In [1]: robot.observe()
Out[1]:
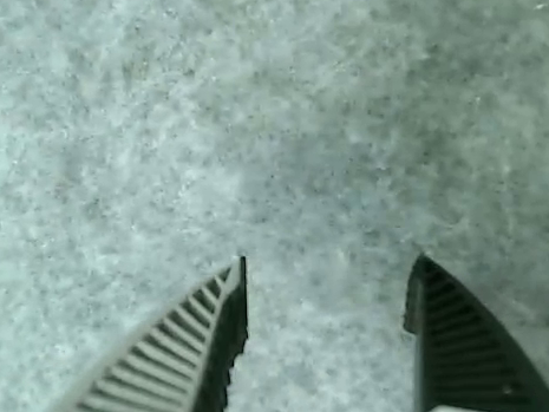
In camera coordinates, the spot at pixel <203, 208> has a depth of 12.2 cm.
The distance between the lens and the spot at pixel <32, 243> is 13.1 cm.
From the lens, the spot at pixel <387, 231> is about 11.7 cm away.
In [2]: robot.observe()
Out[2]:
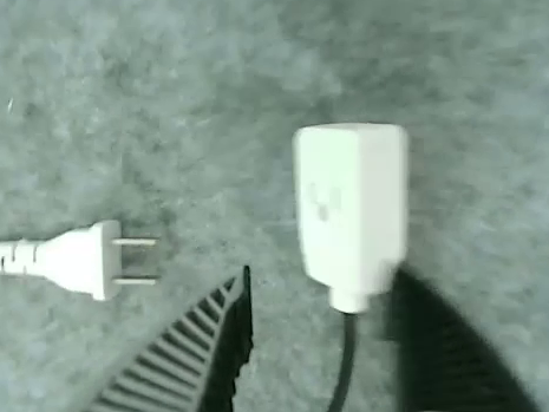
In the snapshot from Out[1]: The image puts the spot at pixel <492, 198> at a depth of 11.3 cm.
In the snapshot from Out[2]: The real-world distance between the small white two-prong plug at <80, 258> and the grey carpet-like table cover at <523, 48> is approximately 13.4 cm.
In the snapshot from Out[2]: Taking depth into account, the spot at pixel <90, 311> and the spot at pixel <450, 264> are 11.2 cm apart.
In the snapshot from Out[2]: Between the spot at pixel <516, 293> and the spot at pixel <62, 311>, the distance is 14.1 cm.
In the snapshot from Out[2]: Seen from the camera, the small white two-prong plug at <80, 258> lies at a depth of 15.9 cm.
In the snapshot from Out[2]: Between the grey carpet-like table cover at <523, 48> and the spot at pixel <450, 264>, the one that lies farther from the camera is the spot at pixel <450, 264>.
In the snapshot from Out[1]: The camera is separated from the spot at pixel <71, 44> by 12.0 cm.
